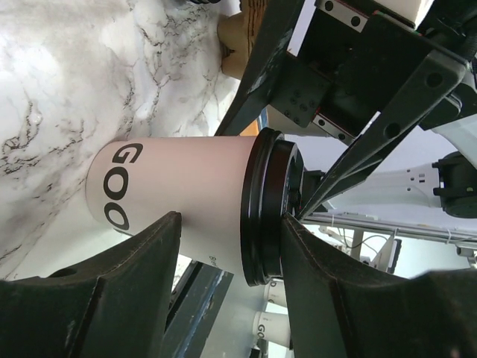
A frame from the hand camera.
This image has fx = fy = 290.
- which way to nudge the arm for the black lid @ (x=273, y=173), left or right
= right
- What's the forward offset of the black lid @ (x=273, y=173) from the fingertips along the tool axis? (in cm) Number only.
= 1.2
